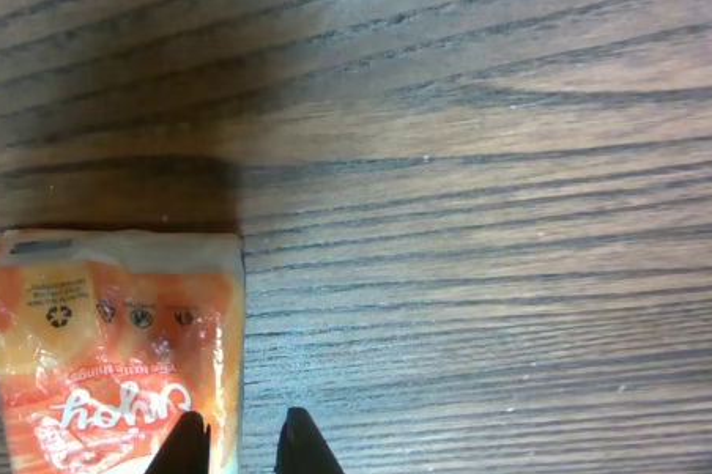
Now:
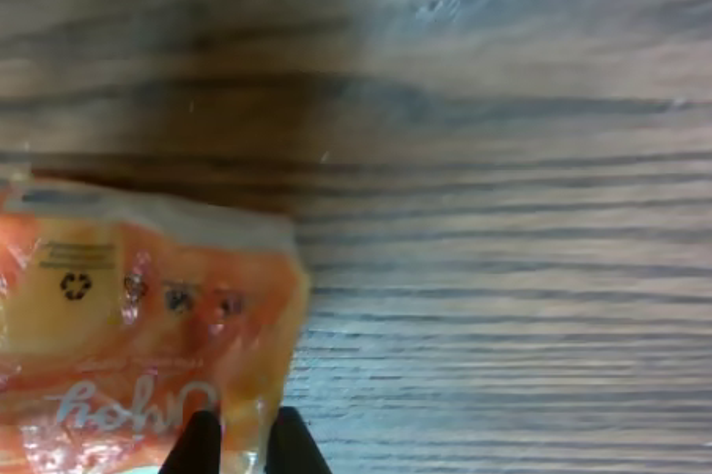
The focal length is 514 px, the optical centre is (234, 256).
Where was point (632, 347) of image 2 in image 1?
[434, 342]
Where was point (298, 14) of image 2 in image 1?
[124, 111]
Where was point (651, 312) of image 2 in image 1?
[443, 314]
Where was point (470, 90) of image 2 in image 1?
[268, 159]
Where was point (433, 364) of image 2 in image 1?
[283, 369]
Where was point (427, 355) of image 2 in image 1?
[277, 362]
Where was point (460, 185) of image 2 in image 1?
[275, 230]
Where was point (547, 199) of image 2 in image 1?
[345, 235]
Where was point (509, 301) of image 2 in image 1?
[332, 315]
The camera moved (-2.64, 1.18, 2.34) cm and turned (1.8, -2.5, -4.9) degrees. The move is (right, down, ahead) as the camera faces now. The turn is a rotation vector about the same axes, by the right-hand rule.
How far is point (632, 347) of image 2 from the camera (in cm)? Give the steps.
Match in image 1: (434, 342)
Lens distortion: small
Without the rotation = (434, 342) rotated by (-1.8, 2.5, 4.9) degrees = (453, 379)
Parallax in x = 453 − 632 = -179 px
Pixels from centre = 453 − 234 = 219 px
Depth = (focal length × move right − pixels from centre × move ahead) / parallax = (514 × (-2.64) − 219 × 2.34) / (-179) = (-1356.96 − 512.46) / (-179) = -1869.42 / (-179) = 10.4 cm
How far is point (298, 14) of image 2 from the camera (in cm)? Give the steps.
Match in image 1: (124, 111)
Lens distortion: small
Without the rotation = (124, 111) rotated by (-1.8, 2.5, 4.9) degrees = (160, 122)
Parallax in x = 160 − 298 = -138 px
Pixels from centre = 160 − 234 = -74 px
Depth = (focal length × move right − pixels from centre × move ahead) / parallax = (514 × (-2.64) − (-74) × 2.34) / (-138) = (-1356.96 − (-173.16)) / (-138) = -1183.8 / (-138) = 8.6 cm
